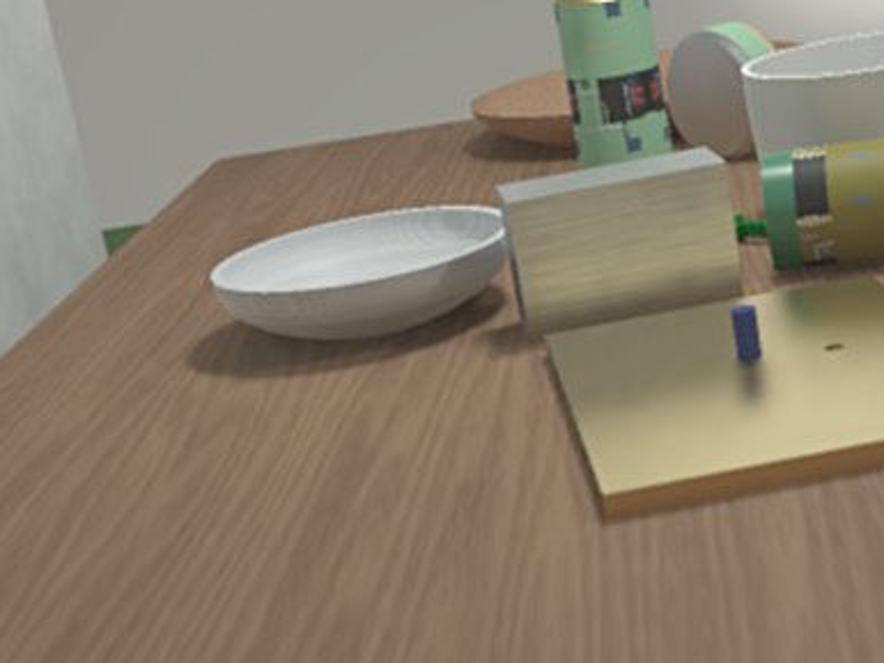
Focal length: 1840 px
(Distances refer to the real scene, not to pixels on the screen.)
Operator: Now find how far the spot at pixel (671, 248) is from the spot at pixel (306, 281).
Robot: 23 centimetres
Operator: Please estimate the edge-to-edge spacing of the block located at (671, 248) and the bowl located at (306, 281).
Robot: 1 centimetre
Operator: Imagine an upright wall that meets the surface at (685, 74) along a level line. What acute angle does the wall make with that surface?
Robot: 0°
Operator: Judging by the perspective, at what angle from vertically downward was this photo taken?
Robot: 75°
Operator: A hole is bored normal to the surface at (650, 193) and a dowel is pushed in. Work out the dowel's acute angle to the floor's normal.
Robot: 90°
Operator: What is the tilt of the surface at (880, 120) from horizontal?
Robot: 87°
